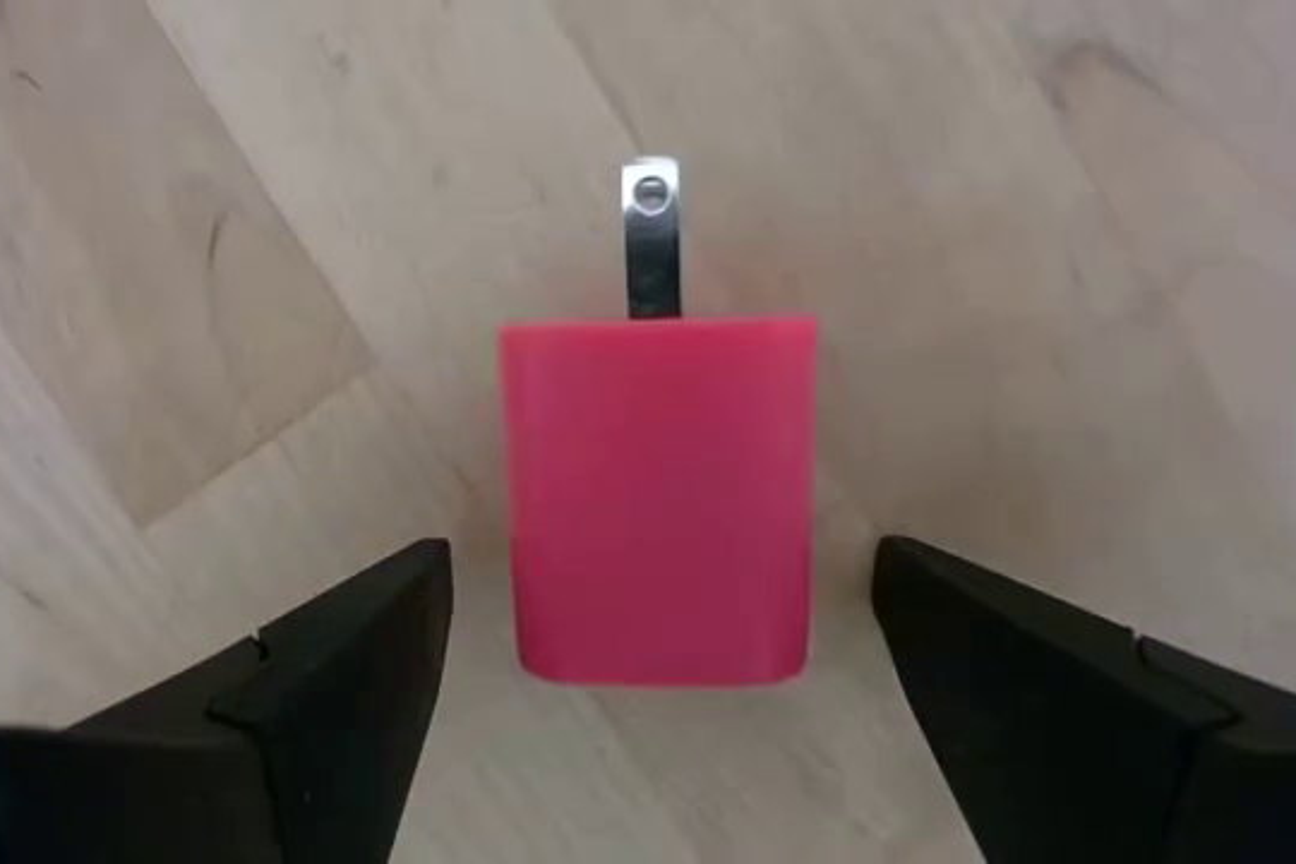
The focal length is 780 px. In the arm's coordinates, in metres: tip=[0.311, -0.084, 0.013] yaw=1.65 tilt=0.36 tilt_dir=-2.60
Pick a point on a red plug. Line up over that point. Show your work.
Red plug: at (656, 500)
Spot straight below the gripper: (664, 566)
Offset right in the image ≈ 0.001 m
Offset up in the image ≈ 0.014 m
Image right, in the arm's axes = (cos(yaw), sin(yaw)) = (cos(1.65), sin(1.65)) = (-0.079, 0.997)
Image up, in the arm's axes = (-sin(yaw), cos(yaw)) = (-0.997, -0.079)
Move = offset right · image right + offset up · image up = 0.001 · (-0.079, 0.997) + 0.014 · (-0.997, -0.079) = (-0.014, 0.000) m
Goal = tip + move = (0.311, -0.084) + (-0.014, 0.000) = (0.297, -0.084) m
Length of the move = √((-0.014)² + 0.000²) = 0.014 m
Lined up to begin with (within 0.02 m)? 0.014 < 0.02, so yes
